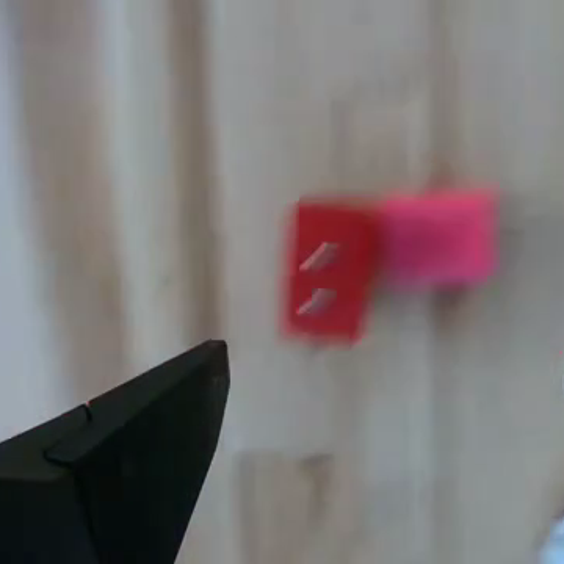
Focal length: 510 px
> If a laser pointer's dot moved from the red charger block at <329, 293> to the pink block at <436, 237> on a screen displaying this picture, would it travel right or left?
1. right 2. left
1.
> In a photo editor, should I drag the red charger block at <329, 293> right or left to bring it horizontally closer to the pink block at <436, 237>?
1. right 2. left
1.
